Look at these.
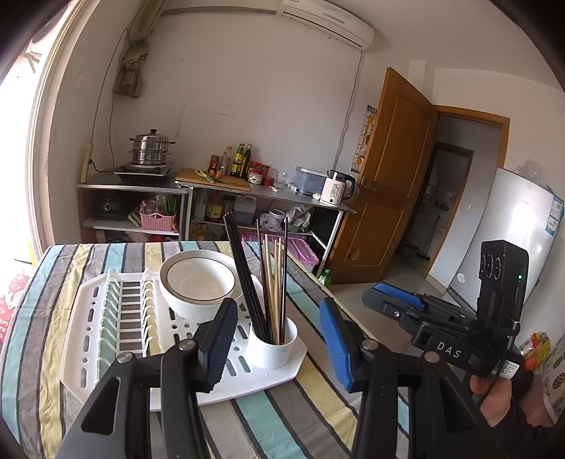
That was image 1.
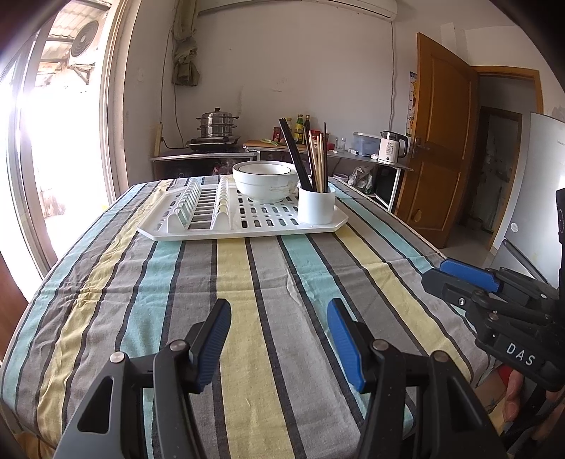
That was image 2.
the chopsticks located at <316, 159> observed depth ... 1.3 ft
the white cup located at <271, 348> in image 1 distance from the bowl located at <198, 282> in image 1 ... 0.6 ft
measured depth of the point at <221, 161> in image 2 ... 4.4 ft
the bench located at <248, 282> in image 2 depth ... 0.8 ft
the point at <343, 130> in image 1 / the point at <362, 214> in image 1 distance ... 2.5 ft
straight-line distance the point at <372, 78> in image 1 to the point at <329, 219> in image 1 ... 4.8 ft
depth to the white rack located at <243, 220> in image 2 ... 1.2 ft
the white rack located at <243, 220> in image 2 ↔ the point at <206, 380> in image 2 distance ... 1.1 ft
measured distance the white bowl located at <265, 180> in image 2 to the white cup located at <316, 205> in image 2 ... 0.4 ft
